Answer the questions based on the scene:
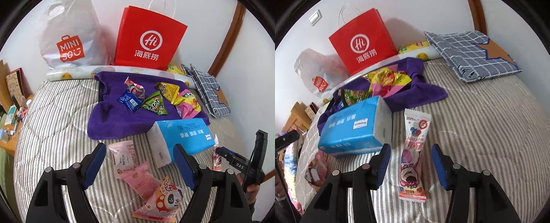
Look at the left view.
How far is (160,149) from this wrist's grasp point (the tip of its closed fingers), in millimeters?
78

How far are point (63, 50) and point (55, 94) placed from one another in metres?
0.148

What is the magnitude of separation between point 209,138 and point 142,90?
0.686 feet

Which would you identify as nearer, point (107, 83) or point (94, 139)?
point (94, 139)

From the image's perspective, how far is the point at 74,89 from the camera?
0.277 meters

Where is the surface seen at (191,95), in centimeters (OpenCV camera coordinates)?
(15.6, -6.4, 28.8)

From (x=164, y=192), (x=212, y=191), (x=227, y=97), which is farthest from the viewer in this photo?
(x=227, y=97)

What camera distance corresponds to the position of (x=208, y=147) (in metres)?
0.205

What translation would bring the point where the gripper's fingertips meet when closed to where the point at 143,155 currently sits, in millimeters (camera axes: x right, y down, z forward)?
(9, 47, 82)

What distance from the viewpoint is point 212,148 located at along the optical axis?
0.280 m

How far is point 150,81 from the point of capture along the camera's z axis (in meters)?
0.373

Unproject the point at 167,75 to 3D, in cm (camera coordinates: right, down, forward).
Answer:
(11.4, -16.9, 39.5)

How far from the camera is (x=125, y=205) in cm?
13.8

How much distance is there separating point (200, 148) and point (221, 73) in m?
0.704

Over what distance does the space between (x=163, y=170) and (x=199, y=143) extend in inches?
3.80

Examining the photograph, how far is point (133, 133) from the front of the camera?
228 millimetres

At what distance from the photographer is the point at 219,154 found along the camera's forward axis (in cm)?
21.1

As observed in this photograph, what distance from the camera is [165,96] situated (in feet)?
1.114

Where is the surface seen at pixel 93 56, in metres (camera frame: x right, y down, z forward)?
(-0.153, -0.203, 0.288)

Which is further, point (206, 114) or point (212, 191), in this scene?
point (206, 114)

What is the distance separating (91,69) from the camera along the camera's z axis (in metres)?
0.293

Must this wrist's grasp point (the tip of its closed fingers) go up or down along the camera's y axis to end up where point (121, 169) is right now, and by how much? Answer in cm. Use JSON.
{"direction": "down", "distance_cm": 6.0}

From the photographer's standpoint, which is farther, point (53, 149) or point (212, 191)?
point (212, 191)

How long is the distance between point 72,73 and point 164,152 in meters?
0.348

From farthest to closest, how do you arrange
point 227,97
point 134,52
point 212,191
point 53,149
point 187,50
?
point 227,97
point 187,50
point 134,52
point 212,191
point 53,149

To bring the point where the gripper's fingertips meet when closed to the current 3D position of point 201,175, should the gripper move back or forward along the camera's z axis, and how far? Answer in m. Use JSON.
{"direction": "back", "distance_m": 0.072}

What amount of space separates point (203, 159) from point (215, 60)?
723 millimetres
